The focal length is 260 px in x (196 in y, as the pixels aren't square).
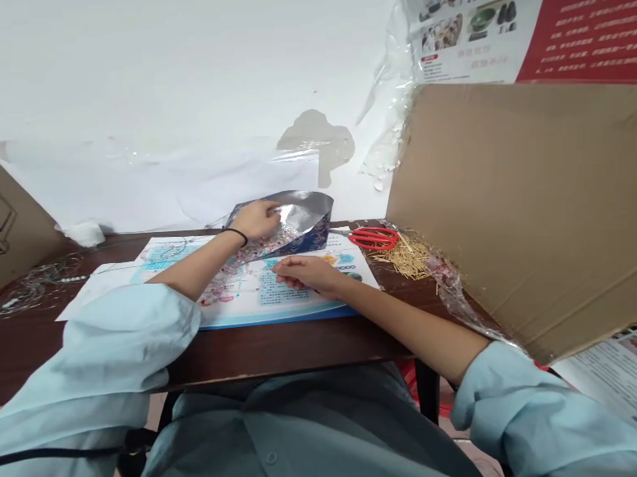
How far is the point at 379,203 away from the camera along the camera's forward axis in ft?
1.993

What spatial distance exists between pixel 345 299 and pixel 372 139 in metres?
0.389

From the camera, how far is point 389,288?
0.425m

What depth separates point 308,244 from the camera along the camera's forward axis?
497 millimetres

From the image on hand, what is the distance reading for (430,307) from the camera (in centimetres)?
39.0

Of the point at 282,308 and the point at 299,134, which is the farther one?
the point at 299,134

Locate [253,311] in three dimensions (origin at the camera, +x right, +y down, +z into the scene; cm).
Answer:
(-9.4, 14.1, 38.0)

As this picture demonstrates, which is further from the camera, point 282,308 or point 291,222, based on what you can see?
point 291,222

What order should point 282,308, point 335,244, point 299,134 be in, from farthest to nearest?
point 335,244 > point 299,134 > point 282,308

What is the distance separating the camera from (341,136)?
48.2cm

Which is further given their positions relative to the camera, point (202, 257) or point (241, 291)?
point (241, 291)

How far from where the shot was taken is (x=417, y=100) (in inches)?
16.61

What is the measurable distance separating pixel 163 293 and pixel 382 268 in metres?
0.339

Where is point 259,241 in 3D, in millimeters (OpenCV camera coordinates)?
(-118, 8, 526)

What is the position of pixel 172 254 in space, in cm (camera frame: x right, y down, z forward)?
(-28.0, 4.2, 50.8)

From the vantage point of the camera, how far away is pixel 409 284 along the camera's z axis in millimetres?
434

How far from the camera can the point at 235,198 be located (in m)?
0.532

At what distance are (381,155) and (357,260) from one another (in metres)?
0.283

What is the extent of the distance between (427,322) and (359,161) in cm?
40.5

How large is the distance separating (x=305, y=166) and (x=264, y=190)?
0.105 metres

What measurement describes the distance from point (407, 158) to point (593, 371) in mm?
462

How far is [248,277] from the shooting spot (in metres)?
0.446

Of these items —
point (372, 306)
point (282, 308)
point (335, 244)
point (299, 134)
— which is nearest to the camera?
point (372, 306)
